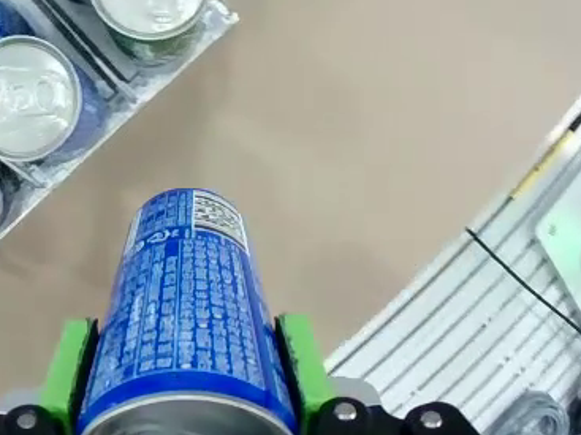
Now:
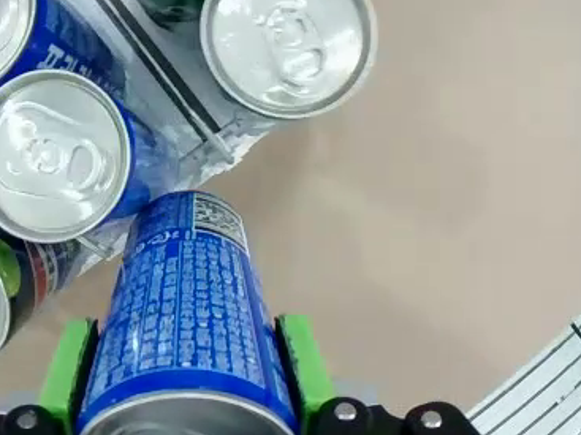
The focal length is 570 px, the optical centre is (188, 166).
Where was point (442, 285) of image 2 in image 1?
[335, 200]
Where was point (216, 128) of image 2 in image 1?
[123, 79]
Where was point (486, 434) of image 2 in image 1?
[419, 357]
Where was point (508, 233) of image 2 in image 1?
[390, 151]
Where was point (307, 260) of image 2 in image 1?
[213, 185]
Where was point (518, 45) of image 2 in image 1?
out of view
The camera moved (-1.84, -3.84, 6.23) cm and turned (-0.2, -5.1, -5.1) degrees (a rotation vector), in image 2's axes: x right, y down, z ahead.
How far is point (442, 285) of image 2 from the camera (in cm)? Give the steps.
In image 1: (335, 200)
Lens distortion: too large to triangulate
Depth ≈ 31.0 cm
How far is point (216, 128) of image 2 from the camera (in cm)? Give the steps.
In image 1: (123, 79)
Lens distortion: small
With the camera's turn undone = (123, 79) rotated by (0.2, 5.1, 5.1) degrees = (182, 74)
Shift in y = 74 - 128 = -54 px
Pixels from centre = 74 - 166 = -92 px
Depth = (focal length × move down - pixels from centre × move ahead) / shift = (570 × (-3.84) - (-92) × 6.23) / (-54) = (-2188.8 - (-573.16)) / (-54) = -1615.64 / (-54) = 29.9 cm
